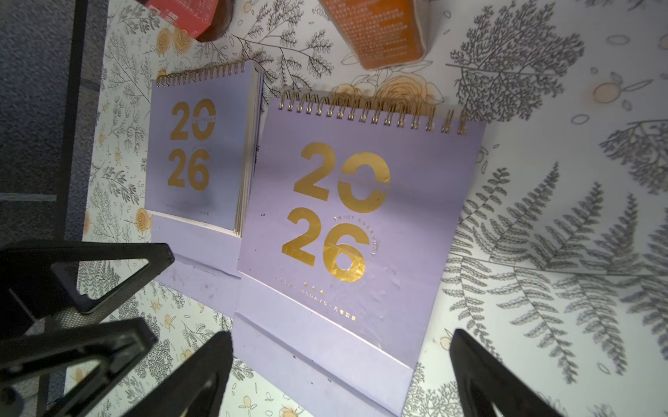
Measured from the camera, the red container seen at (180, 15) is 20 cm away.
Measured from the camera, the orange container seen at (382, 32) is 13 cm away.
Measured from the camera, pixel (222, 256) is 23 cm away.
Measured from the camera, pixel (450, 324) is 14 cm away.
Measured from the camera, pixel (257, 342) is 21 cm away.
